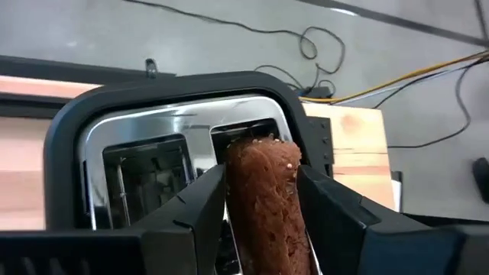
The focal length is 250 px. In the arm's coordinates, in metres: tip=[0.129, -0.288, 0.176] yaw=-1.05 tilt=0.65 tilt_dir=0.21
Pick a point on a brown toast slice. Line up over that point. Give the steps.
Brown toast slice: at (266, 200)
Spot straight below the gripper: (268, 179)
Error right in the picture: about -0.001 m
Error up in the picture: about -0.009 m
Picture right, in the arm's axes = (cos(yaw), sin(yaw)) = (cos(-1.05), sin(-1.05)) = (0.498, -0.867)
Picture up, in the arm's axes = (-sin(yaw), cos(yaw)) = (0.867, 0.498)
Move = error right * picture right + error up * picture up = -0.001 * (0.498, -0.867) + (-0.009) * (0.867, 0.498) = (-0.008, -0.004) m
Goal = tip + move = (0.129, -0.288) + (-0.008, -0.004) = (0.121, -0.292) m
Distance to move = sqrt((-0.008)^2 + (-0.004)^2) = 0.009 m
Lined up before the move (within 0.02 m)? 0.009 < 0.02, so yes
